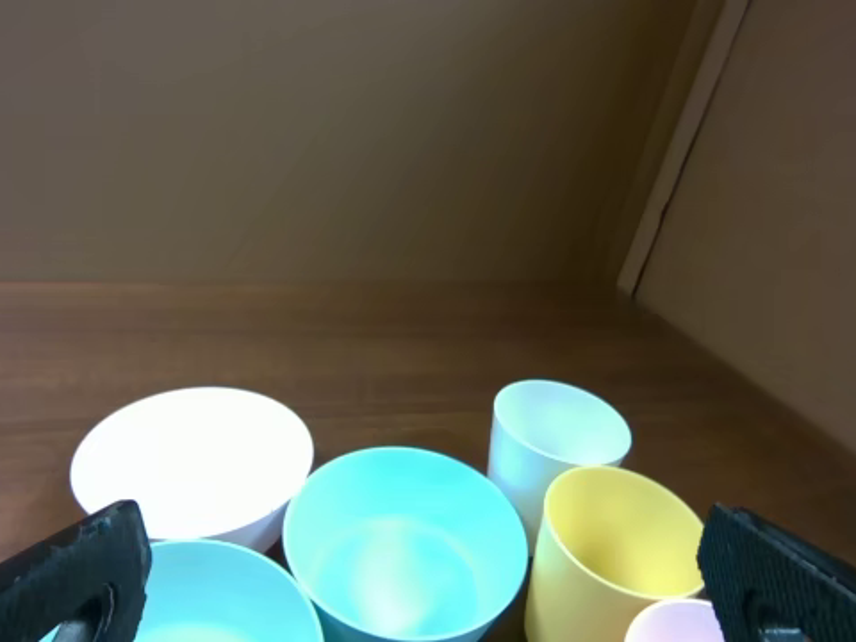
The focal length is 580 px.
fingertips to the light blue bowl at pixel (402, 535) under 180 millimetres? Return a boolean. False
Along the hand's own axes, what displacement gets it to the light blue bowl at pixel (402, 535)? Left: 22 millimetres; down: 183 millimetres; forward: 182 millimetres
